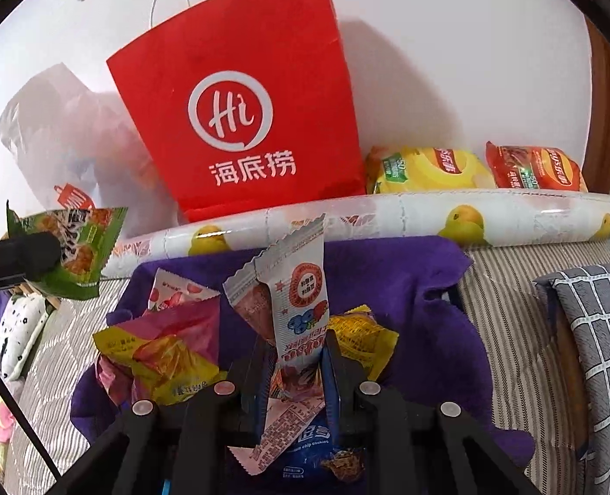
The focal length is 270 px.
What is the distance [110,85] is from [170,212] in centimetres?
26.5

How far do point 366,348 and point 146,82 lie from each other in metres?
0.298

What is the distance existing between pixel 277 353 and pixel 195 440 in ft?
0.171

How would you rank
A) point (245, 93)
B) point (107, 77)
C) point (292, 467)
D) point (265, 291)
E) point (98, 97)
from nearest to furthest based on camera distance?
point (265, 291) → point (292, 467) → point (245, 93) → point (98, 97) → point (107, 77)

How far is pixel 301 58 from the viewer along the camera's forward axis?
0.600ft

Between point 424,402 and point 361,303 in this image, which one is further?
point 361,303

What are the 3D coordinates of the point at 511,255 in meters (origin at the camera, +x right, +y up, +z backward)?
(0.224, -0.004, -0.227)

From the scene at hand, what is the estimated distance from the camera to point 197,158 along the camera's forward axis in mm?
261

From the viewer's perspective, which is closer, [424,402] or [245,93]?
[424,402]

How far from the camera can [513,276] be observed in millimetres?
209

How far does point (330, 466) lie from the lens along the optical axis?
0.121 metres

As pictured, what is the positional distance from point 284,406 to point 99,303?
1.093ft

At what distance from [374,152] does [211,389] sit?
0.328m

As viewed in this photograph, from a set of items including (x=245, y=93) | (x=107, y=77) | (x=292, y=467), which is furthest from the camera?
(x=107, y=77)

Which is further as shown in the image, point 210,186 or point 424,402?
point 210,186

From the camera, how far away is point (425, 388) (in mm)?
150

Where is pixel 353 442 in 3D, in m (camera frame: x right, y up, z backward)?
(0.015, -0.057, -0.063)

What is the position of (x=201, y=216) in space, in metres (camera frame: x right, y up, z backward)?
(-0.130, 0.040, -0.318)

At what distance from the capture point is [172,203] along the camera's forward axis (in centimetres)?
33.6

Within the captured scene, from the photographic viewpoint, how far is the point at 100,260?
0.102m

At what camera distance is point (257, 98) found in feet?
0.688

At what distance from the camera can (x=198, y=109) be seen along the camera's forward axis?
219mm

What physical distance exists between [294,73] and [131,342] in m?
0.238
